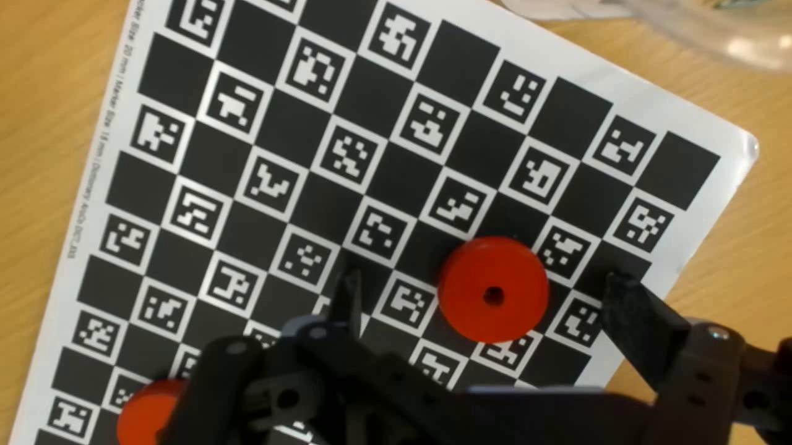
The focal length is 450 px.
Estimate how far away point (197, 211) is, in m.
0.156
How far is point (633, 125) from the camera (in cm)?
14.5
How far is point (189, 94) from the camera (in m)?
0.146
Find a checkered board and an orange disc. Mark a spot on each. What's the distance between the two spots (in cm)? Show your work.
Checkered board: at (736, 145), depth: about 14.6 cm
Orange disc: at (493, 318), depth: about 15.2 cm
Offset in the image plane: about 9.5 cm
Depth offset = 15.2 - 14.6 = 0.6 cm
Distance = sqrt(offset in the image plane^2 + depth offset^2) = sqrt(9.5^2 + 0.6^2) = 9.5 cm
